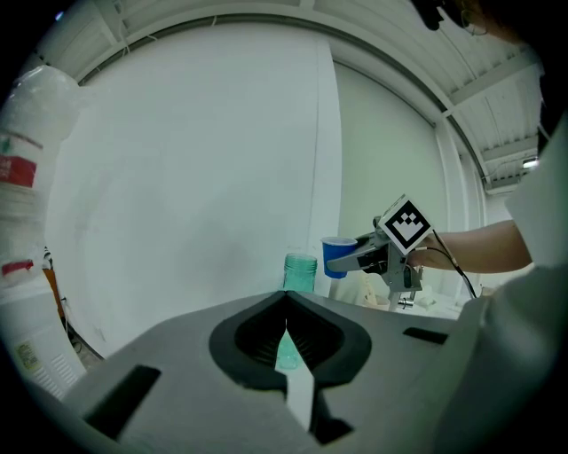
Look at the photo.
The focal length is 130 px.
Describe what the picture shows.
A fisheye view from a gripper shows a clear greenish container in front of it, while a person's arm on the right works a second gripper that holds a blue cup, with a large white wall behind.
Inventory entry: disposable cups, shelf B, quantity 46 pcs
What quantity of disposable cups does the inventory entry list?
The entry lists 46 pcs of disposable cups.
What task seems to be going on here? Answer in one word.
Pouring
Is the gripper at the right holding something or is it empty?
It is holding a blue cup.
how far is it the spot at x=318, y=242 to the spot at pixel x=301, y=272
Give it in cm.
16.4cm
